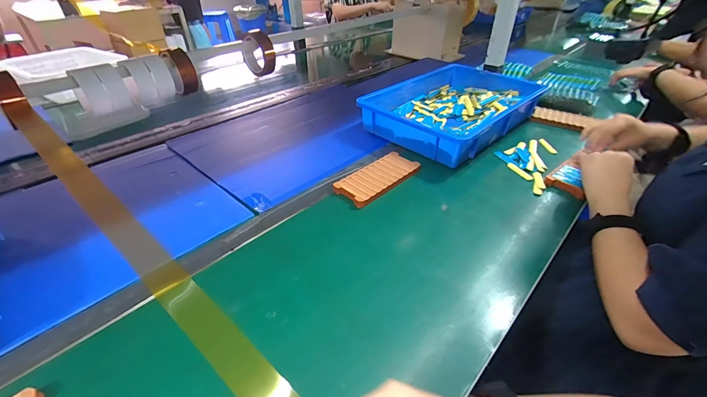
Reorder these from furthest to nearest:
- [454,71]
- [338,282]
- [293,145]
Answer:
[454,71], [293,145], [338,282]

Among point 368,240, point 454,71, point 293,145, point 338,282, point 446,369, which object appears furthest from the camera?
point 454,71

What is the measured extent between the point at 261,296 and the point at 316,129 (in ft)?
1.650

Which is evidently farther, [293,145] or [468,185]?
[293,145]

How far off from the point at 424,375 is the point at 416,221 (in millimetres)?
250

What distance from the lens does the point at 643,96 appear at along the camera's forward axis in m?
1.064

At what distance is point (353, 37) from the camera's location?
8.268 feet

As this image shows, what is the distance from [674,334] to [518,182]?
1.078 ft

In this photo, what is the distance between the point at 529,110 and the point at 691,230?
1.642 ft

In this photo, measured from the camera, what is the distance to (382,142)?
0.755 m

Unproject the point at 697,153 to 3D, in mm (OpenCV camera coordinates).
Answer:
(559, -73, 521)

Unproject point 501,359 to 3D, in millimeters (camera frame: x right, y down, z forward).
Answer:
(301, 326, 650)

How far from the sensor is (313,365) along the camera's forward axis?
0.352 meters

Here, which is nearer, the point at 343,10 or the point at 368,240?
the point at 368,240

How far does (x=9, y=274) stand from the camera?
45.5cm

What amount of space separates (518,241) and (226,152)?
0.612 m

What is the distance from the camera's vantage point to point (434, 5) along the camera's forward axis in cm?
118.3

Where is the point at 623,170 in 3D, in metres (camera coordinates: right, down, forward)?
(0.420, -0.044, 0.497)

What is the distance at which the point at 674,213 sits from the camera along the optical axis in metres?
0.458

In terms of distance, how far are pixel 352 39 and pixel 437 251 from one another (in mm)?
2438

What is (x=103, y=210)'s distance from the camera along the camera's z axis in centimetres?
32.8

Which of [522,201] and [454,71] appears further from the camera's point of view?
[454,71]

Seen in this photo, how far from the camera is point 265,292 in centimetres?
42.2
